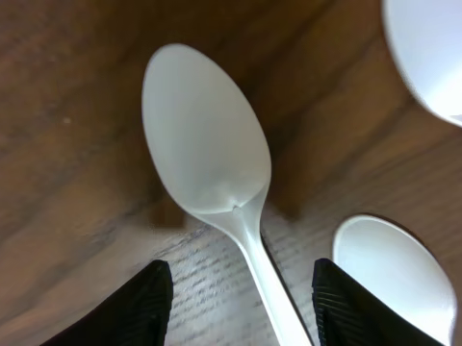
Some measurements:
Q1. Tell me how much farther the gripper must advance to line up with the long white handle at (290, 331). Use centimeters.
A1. Approx. 1.4cm.

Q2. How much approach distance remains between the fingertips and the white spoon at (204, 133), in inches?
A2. It's 1.1in.

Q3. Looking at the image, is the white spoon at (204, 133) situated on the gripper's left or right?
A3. It's left for the white spoon at (204, 133).

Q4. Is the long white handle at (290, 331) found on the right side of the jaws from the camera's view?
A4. Yes.

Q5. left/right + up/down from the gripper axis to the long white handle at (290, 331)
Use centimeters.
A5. It's 2.1cm to the right and 3.7cm down in the gripper's frame.

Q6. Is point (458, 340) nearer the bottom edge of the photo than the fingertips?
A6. Yes.

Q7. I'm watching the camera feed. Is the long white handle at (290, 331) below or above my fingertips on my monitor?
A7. The long white handle at (290, 331) appears below the fingertips in the frame.

